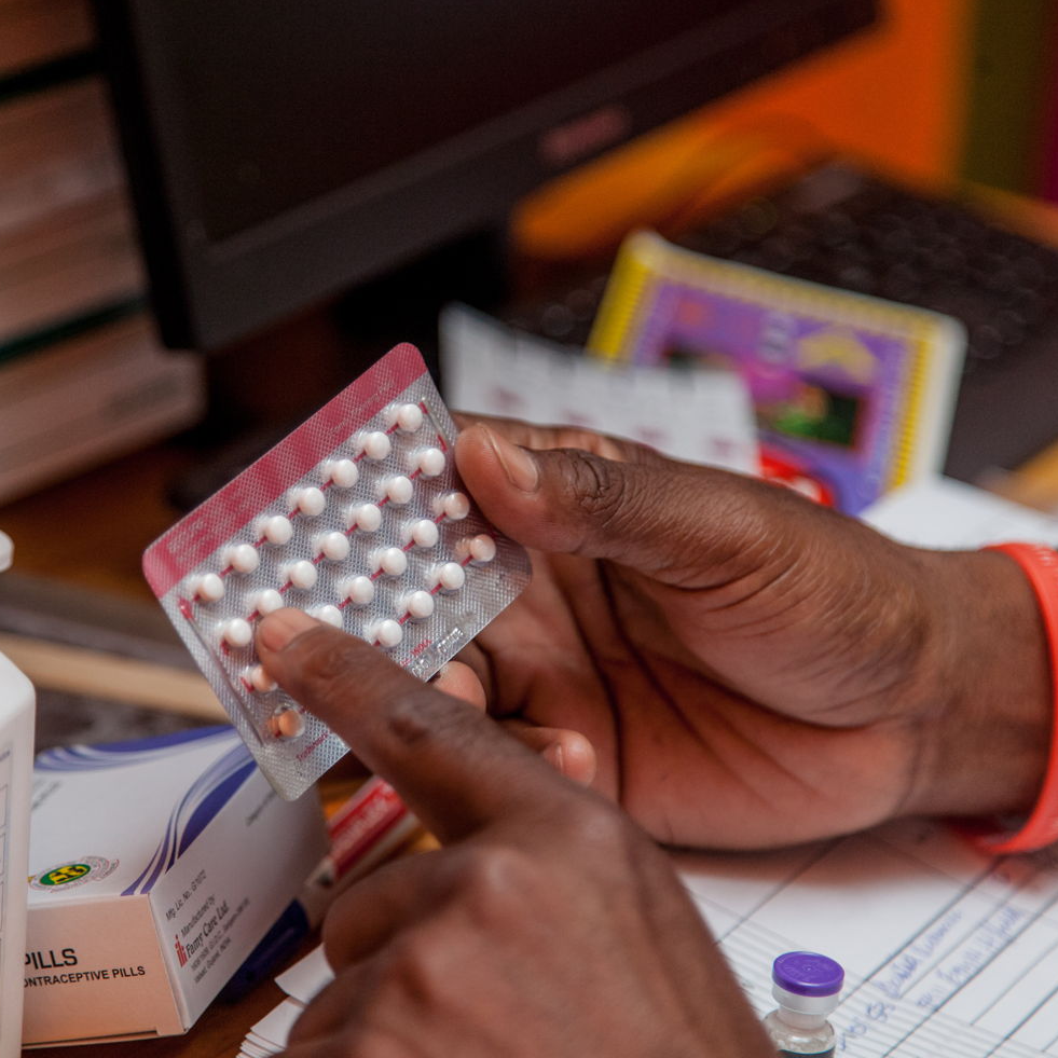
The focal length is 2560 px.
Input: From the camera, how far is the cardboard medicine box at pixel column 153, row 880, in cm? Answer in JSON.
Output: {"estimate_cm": 52.4}
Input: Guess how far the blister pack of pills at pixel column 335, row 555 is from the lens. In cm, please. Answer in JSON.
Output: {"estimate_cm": 54.7}
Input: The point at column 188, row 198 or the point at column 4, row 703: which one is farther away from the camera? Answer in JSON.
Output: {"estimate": "point at column 188, row 198"}
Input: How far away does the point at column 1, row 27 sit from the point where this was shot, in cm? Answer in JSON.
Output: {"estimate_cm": 70.6}
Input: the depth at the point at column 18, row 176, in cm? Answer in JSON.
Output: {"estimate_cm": 72.6}
